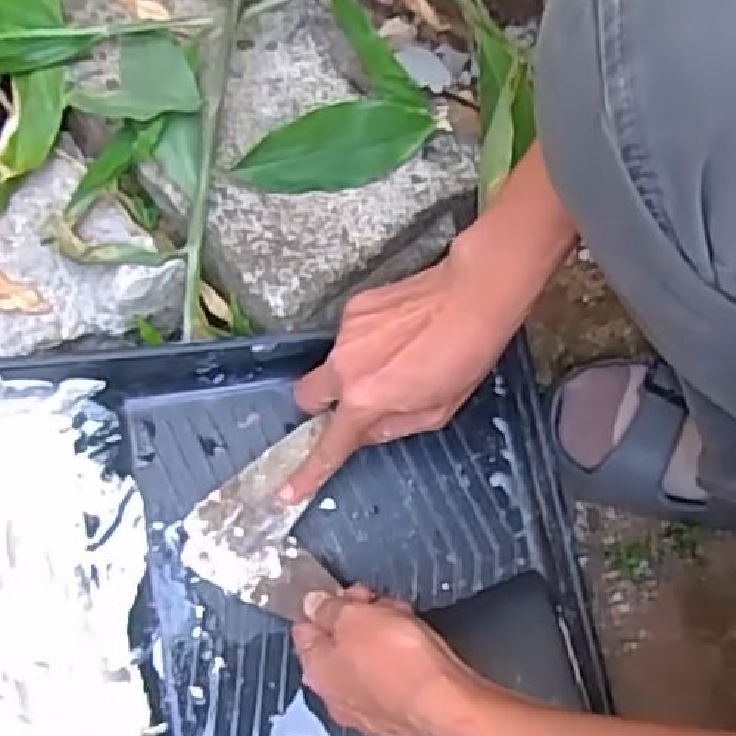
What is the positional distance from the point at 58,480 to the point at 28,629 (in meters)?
0.086

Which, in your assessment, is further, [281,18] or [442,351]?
[281,18]

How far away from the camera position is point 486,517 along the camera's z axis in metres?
0.543

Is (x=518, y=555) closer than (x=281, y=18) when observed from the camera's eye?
Yes

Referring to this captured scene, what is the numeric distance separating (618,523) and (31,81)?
0.457 meters

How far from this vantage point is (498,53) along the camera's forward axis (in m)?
0.613

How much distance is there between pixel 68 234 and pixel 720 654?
473 millimetres

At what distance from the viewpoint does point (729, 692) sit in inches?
21.50

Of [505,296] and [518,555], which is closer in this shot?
[505,296]

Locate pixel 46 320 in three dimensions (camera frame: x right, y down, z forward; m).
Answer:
(-0.188, -0.026, 0.551)

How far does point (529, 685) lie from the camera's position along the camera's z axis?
0.509 meters

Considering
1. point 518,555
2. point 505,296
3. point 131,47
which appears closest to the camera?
point 505,296

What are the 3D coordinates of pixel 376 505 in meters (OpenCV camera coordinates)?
(0.005, 0.083, 0.535)

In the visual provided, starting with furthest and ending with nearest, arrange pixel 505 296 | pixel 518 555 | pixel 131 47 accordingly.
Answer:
pixel 131 47
pixel 518 555
pixel 505 296

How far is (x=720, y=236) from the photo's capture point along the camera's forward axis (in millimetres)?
263

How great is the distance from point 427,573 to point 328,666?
0.118 metres

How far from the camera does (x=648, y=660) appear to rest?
1.795 feet

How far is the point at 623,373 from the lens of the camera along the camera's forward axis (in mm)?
572

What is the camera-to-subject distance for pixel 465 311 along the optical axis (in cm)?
44.5

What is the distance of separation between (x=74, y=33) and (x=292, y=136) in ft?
0.505

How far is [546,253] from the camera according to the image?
17.06 inches

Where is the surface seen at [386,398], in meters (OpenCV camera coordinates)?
(0.010, 0.017, 0.457)

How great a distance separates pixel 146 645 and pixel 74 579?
0.061 m
